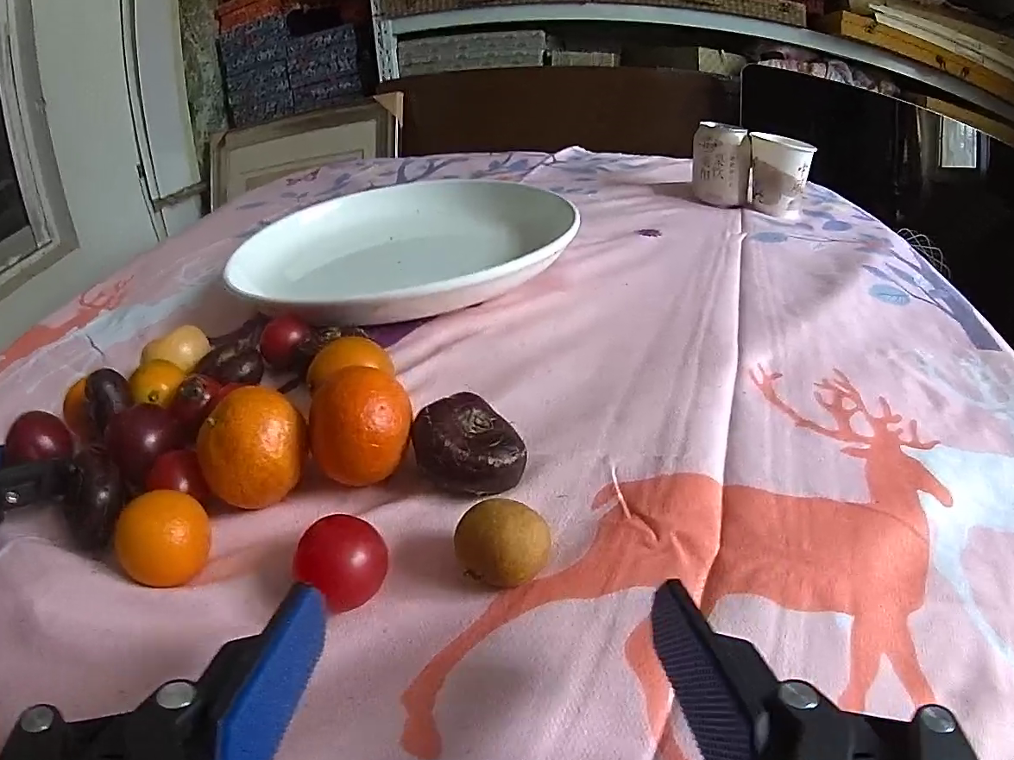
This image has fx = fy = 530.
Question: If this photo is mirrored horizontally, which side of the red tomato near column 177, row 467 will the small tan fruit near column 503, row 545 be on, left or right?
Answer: left

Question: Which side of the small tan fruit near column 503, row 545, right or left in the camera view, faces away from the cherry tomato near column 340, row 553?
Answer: right

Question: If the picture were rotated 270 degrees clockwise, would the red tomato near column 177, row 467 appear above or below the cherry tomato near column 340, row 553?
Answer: below

